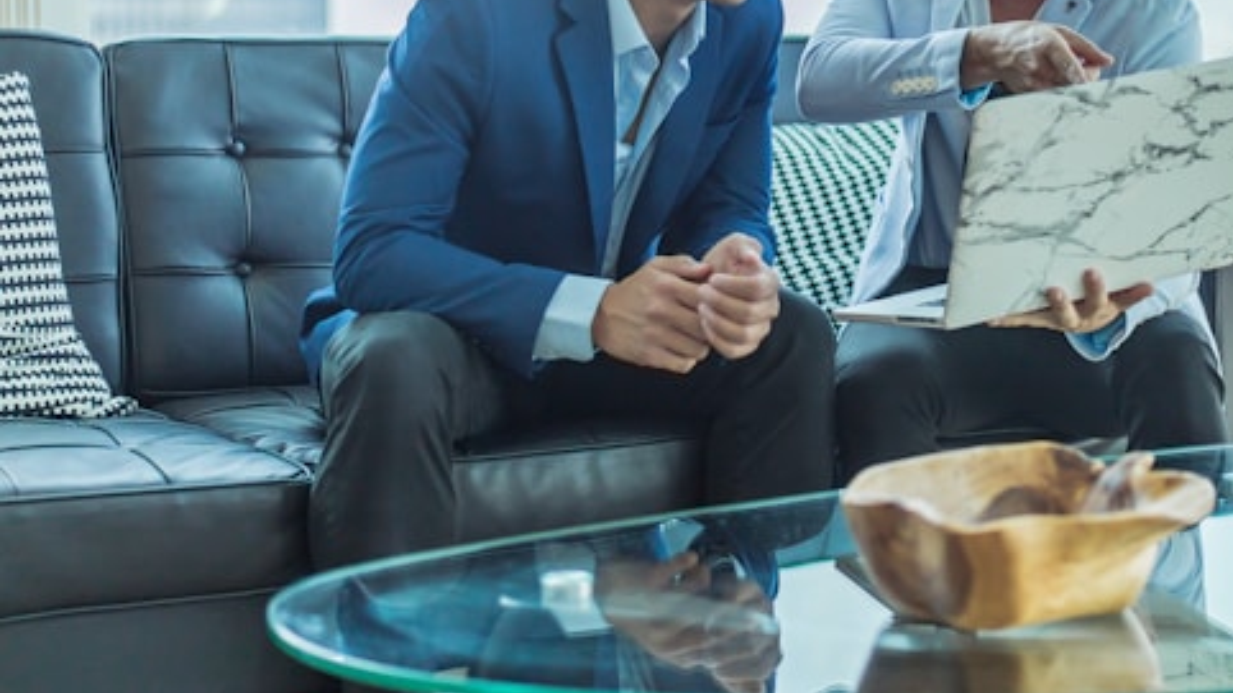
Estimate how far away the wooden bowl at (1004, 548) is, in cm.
138.2
